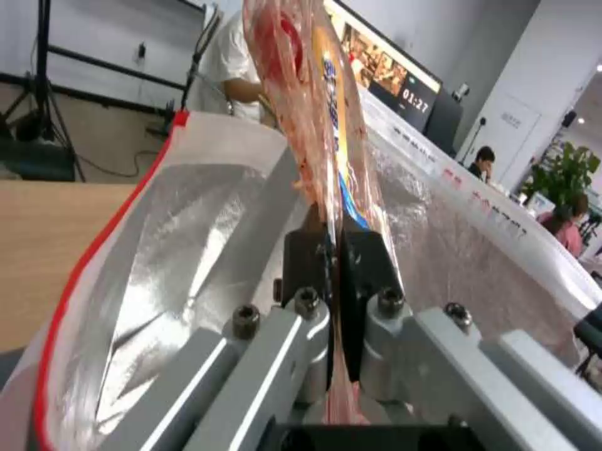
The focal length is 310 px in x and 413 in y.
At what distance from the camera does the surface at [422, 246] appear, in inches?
I'd say 12.0 inches.
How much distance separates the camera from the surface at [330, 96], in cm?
Estimated at 14.4 centimetres.
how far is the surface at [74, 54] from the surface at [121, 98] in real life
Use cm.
They're about 41.3 centimetres apart.
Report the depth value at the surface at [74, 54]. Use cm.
It's roughly 217.3 centimetres from the lens.
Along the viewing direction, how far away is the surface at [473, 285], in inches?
Estimated at 10.8 inches.
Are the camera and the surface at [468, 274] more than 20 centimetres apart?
yes
